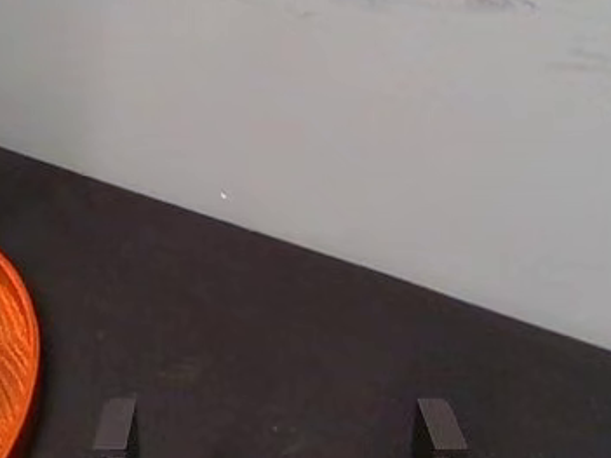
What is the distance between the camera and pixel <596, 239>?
36.2 cm
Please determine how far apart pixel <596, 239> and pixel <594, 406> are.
8.4 cm
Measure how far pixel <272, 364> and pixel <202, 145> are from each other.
16.9 cm
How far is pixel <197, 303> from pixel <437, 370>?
13.0 cm
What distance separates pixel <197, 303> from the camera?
37.2 cm
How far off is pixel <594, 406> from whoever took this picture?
33.8 cm
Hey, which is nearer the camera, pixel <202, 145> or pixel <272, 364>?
pixel <272, 364>
